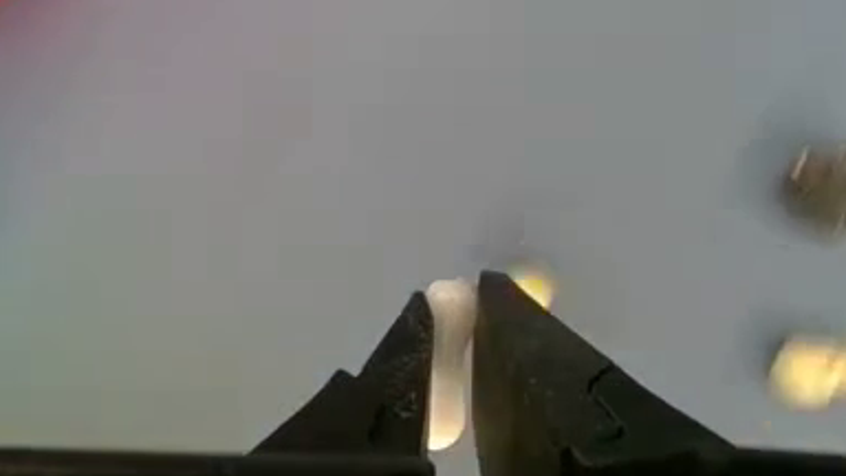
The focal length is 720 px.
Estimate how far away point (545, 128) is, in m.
0.20
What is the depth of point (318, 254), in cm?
20.6
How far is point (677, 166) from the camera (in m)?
0.20
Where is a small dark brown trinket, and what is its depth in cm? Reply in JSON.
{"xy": [829, 179], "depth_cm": 19.2}
